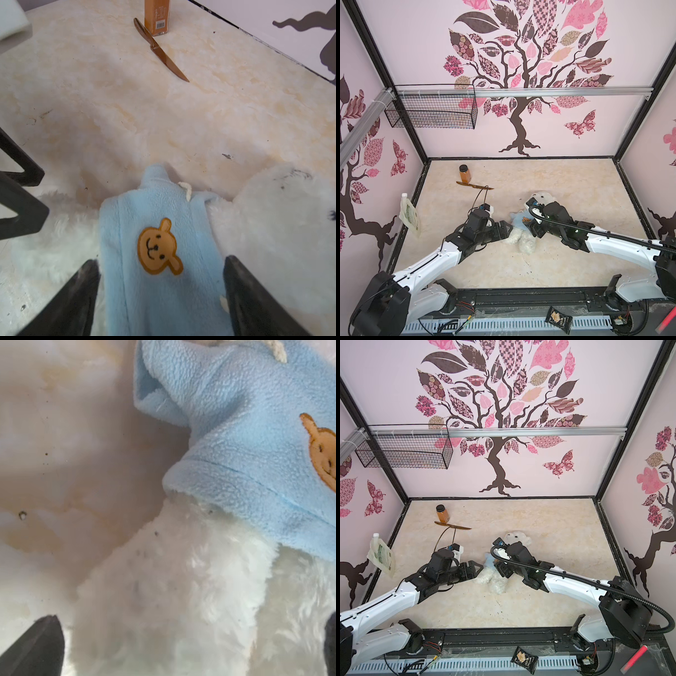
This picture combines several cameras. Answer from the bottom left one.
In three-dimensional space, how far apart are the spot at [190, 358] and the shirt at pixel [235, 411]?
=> 0.032 m
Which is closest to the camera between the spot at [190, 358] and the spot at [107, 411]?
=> the spot at [190, 358]
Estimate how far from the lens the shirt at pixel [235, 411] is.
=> 0.140 m
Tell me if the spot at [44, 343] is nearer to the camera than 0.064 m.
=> no
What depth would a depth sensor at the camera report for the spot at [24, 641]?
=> 0.088 m
